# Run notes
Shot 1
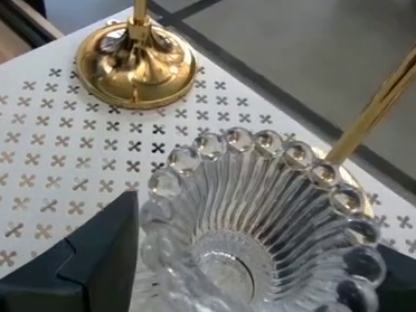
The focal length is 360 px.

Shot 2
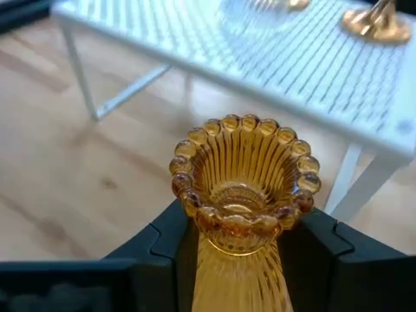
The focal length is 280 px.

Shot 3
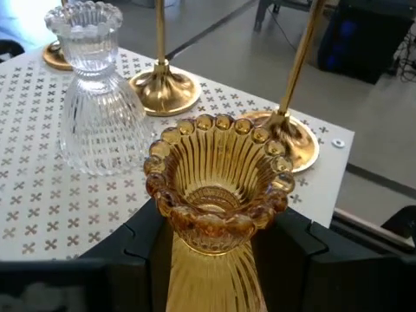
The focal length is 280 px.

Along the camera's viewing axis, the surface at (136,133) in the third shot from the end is 175 millimeters out.
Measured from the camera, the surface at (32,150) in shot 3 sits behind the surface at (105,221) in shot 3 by 30 millimeters.
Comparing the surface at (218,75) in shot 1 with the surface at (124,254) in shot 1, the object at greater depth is the surface at (218,75) in shot 1.
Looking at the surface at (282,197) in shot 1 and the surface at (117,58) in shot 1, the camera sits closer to the surface at (282,197) in shot 1.
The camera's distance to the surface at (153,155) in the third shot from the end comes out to 170 millimeters.
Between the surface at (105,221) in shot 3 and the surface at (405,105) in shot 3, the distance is 2522 millimeters.
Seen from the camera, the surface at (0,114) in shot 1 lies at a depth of 166 millimeters.
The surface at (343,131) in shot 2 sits 179 millimeters from the camera.
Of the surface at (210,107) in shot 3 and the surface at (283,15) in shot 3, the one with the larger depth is the surface at (283,15) in shot 3.
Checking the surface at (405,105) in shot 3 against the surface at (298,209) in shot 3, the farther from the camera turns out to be the surface at (405,105) in shot 3.
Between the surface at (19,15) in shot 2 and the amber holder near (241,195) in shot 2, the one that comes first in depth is the amber holder near (241,195) in shot 2.
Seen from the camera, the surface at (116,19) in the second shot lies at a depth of 252 millimeters.
